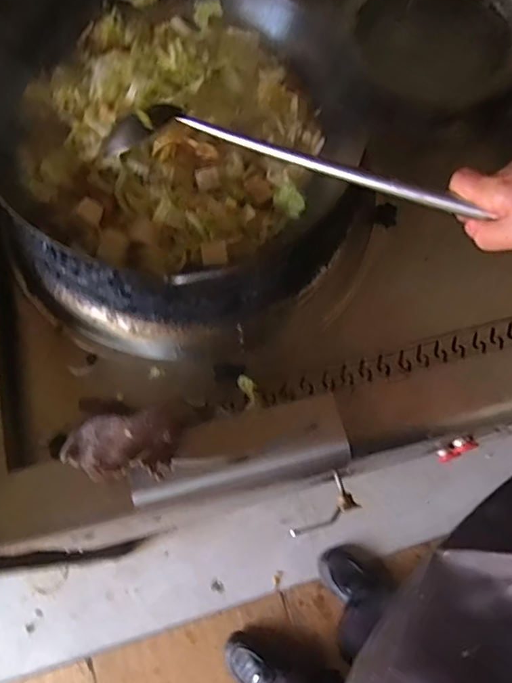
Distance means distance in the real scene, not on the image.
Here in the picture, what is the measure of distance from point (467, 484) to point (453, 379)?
821 millimetres

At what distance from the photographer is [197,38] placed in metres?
0.74

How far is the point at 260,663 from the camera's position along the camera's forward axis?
110.8cm

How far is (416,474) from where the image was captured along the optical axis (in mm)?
1331

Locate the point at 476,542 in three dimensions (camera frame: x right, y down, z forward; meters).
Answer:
(0.104, 0.095, 0.246)

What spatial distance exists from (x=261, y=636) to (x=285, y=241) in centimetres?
94.5

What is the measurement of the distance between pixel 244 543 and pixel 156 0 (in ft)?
3.59

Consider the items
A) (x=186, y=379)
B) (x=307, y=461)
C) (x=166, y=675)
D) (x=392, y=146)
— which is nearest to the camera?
(x=307, y=461)

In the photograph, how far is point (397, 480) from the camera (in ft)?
4.36

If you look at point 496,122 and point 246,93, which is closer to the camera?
point 246,93

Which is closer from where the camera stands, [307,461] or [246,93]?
[307,461]

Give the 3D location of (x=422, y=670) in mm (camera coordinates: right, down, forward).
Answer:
(73, 143, 224)

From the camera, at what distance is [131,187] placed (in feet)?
2.06

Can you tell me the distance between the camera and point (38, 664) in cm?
114.6

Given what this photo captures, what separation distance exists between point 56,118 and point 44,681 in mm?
1158

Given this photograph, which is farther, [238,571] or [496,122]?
[238,571]

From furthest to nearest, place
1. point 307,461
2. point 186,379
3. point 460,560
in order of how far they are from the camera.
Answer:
point 186,379
point 307,461
point 460,560

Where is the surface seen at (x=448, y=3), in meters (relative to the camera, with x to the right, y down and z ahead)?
(0.289, -0.506, 0.816)

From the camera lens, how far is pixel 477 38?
2.659 feet

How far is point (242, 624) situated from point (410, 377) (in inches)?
32.30

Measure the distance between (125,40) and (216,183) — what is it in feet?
0.80

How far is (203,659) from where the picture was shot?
1160 mm

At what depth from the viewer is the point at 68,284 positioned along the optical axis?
0.65 metres
